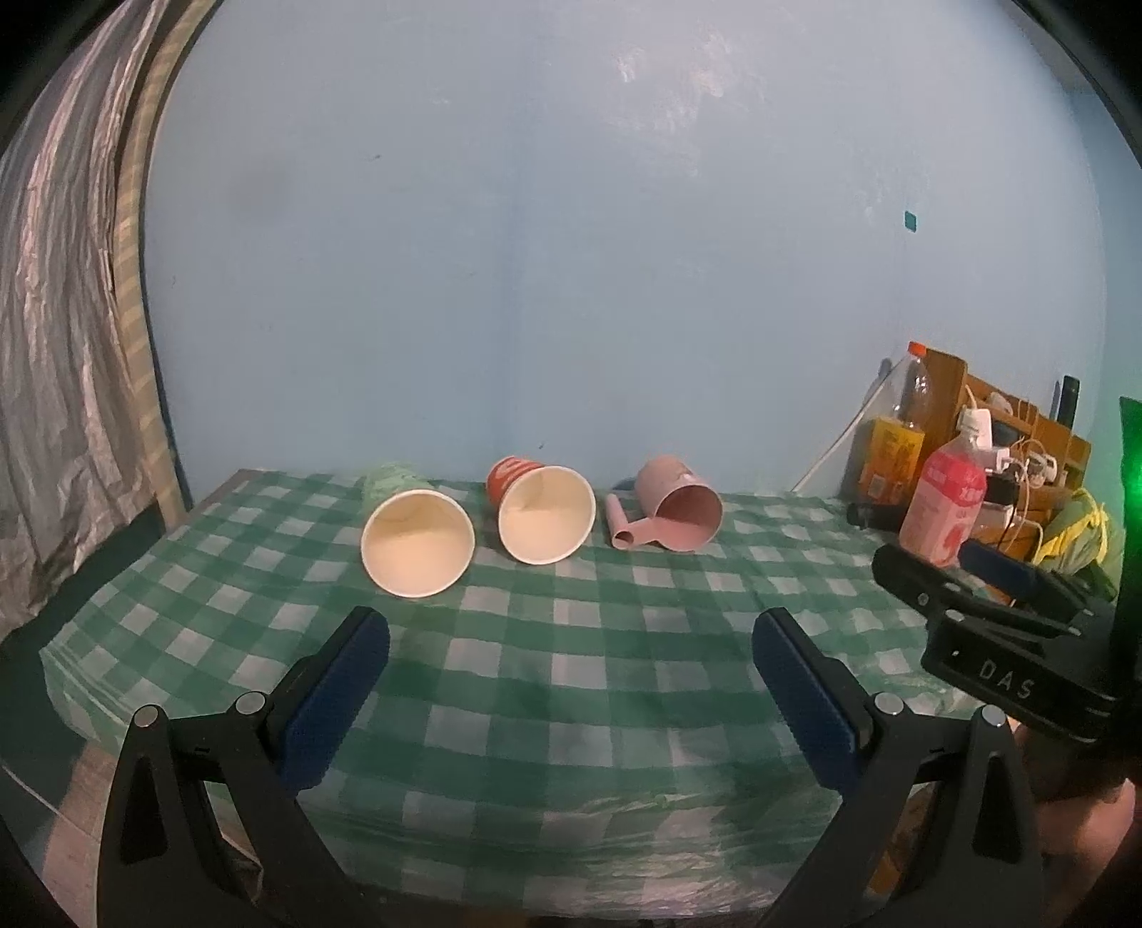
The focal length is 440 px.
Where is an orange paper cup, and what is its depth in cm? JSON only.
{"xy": [544, 504], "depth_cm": 40.7}
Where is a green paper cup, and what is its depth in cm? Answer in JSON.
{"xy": [418, 540], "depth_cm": 35.2}
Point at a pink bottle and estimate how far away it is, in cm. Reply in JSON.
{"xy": [941, 523], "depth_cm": 38.6}
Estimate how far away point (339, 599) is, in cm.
29.6
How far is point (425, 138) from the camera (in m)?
0.361
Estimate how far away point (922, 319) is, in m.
0.503
